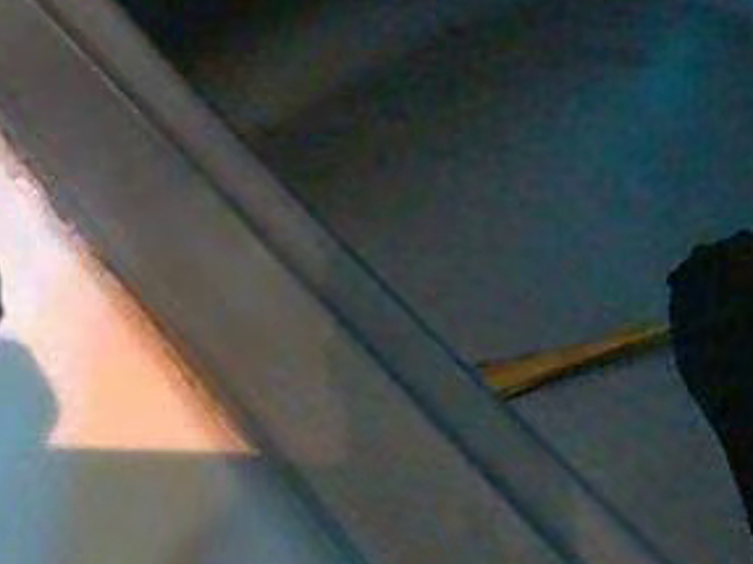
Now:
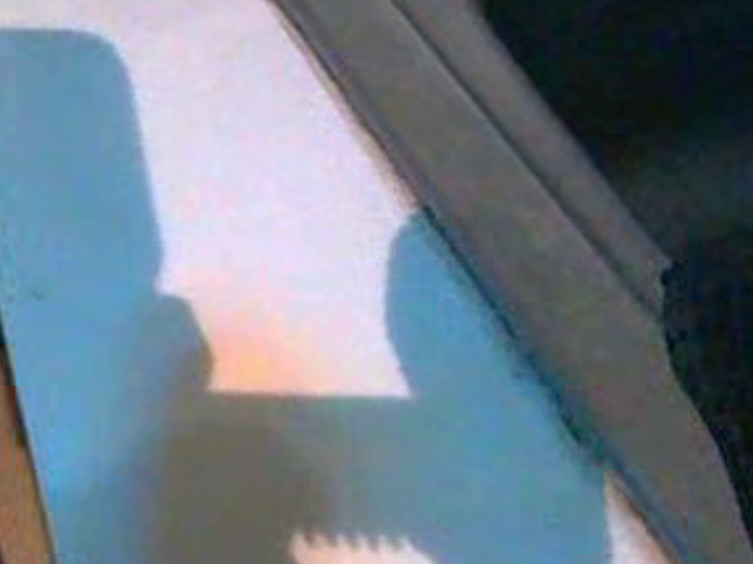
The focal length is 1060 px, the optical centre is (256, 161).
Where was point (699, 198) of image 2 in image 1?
[333, 63]
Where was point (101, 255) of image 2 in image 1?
out of view
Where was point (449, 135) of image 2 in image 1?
out of view
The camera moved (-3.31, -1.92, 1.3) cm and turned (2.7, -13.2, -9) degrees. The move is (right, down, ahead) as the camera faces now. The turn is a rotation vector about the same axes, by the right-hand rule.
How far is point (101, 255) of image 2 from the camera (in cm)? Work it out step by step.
Match in image 1: out of view, so can't triangulate
Depth ~ 16.0 cm
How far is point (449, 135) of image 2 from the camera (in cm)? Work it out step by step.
Match in image 1: out of view, so can't triangulate
Depth ~ 17.3 cm
